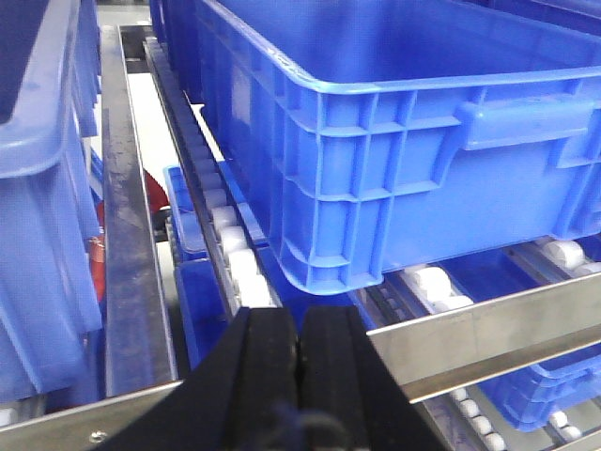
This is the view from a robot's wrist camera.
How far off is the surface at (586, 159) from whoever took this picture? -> 36.9 centimetres.
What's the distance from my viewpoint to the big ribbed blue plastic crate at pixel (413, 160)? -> 30.5 centimetres.
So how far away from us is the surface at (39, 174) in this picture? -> 19.2 centimetres.
